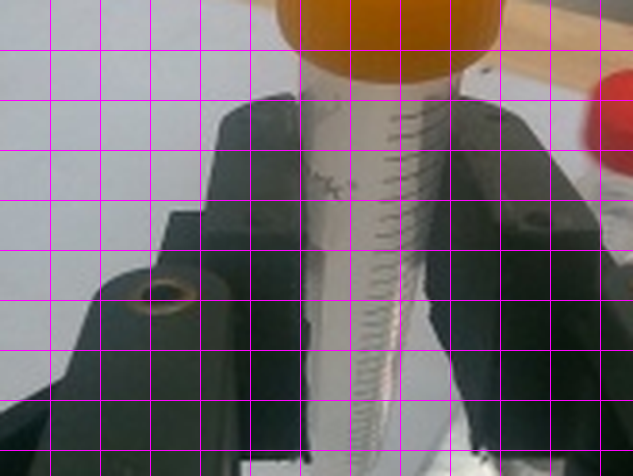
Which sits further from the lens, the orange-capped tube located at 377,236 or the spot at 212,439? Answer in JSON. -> {"estimate": "orange-capped tube located at 377,236"}
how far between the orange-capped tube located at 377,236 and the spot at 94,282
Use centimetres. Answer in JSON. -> {"estimate_cm": 23.7}
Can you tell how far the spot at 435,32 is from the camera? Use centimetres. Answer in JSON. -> {"estimate_cm": 6.5}
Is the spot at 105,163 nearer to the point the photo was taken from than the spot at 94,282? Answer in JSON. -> {"estimate": false}
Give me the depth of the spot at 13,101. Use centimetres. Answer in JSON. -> {"estimate_cm": 38.5}
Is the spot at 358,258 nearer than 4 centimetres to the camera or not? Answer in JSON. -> {"estimate": false}
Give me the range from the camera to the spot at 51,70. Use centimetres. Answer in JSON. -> {"estimate_cm": 40.2}
